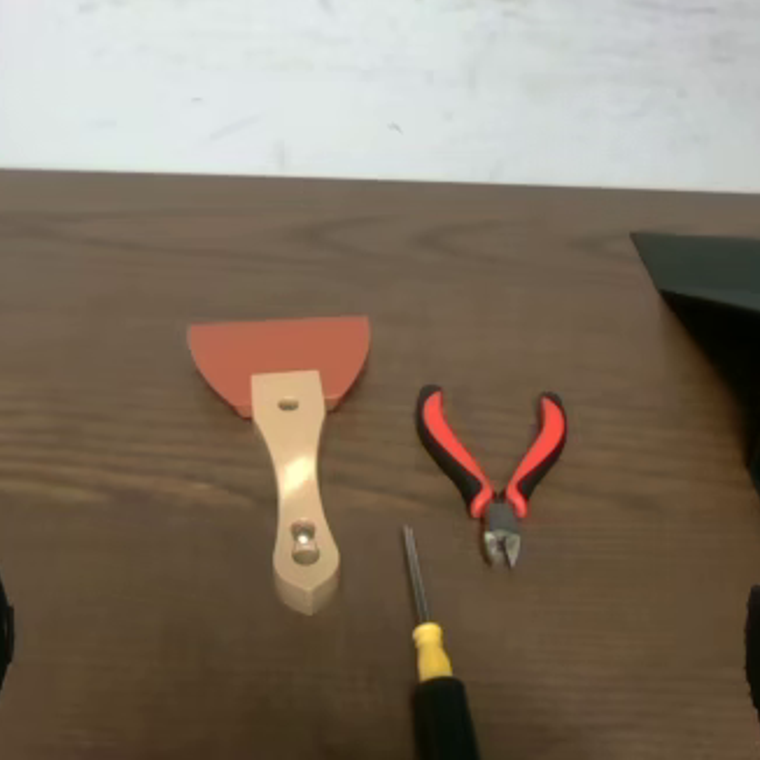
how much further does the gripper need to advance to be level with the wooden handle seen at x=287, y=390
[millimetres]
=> 248 mm
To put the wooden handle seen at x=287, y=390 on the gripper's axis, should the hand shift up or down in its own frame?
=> down
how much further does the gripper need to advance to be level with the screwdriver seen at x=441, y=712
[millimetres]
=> 93 mm
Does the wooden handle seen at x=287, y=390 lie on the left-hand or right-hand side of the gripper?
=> left
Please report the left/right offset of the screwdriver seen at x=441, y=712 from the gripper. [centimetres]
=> right: 1.9 cm
